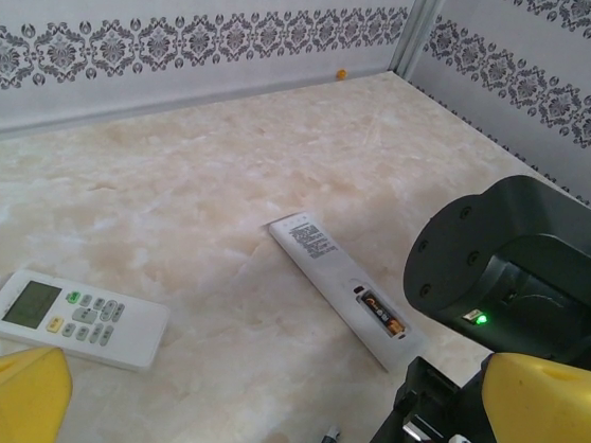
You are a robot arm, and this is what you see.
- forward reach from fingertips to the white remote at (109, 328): 179 millimeters.
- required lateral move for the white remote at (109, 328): Left.
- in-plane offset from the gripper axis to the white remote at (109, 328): Left: 128 millimeters, then down: 142 millimeters.
